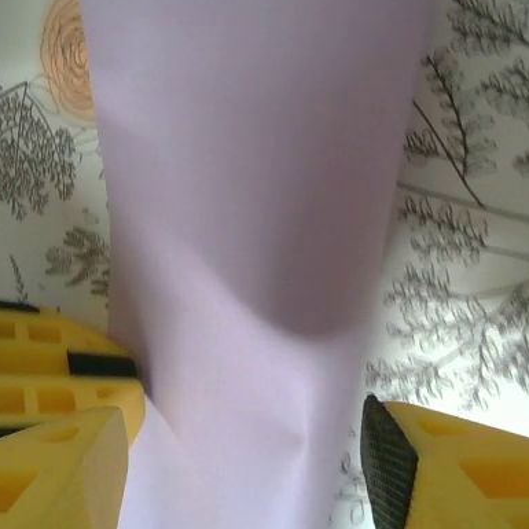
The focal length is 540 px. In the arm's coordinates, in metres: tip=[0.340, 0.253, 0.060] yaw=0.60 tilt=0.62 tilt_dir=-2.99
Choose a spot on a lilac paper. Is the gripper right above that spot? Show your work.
Lilac paper: at (254, 30)
Spot straight below the gripper: (342, 342)
Offset right in the picture ≈ -0.018 m
Offset up in the picture ≈ 0.071 m
Picture right, in the arm's axes = (cos(yaw), sin(yaw)) = (cos(0.60), sin(0.60)) = (0.825, 0.565)
Picture up, in the arm's axes = (-sin(yaw), cos(yaw)) = (-0.565, 0.825)
Move = offset right · picture right + offset up · picture up = -0.018 · (0.825, 0.565) + 0.071 · (-0.565, 0.825) = (-0.055, 0.048) m
Goal = tip + move = (0.340, 0.253) + (-0.055, 0.048) = (0.285, 0.301) m
Length of the move = √((-0.055)² + 0.048²) = 0.073 m
Lined up (within 0.02 m)? 0.073 ≥ 0.02, so no
